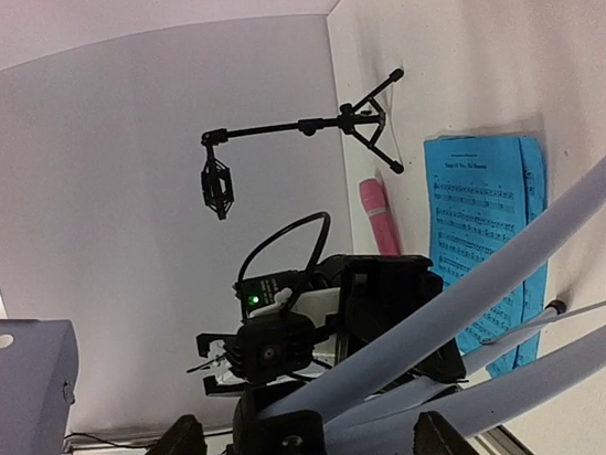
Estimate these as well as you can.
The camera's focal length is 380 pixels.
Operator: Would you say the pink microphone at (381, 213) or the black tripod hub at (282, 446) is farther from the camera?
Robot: The pink microphone.
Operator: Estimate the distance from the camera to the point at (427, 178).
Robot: 53.4 centimetres.
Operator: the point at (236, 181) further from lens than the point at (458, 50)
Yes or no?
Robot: Yes.
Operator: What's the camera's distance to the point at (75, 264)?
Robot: 82.7 centimetres.
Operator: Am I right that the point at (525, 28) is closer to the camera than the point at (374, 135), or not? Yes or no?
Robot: Yes.
